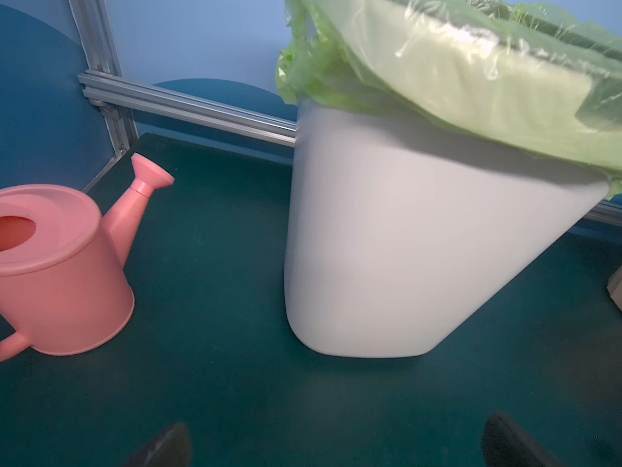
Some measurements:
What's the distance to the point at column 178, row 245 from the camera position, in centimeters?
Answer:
39.4 centimeters.
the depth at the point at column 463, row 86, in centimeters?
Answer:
11.1 centimeters.
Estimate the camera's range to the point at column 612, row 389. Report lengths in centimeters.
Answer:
36.1 centimeters.
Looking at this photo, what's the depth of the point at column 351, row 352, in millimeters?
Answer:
306 millimeters.
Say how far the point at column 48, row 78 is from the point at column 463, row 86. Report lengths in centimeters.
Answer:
52.6 centimeters.
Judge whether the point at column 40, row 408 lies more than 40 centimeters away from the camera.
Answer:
No.
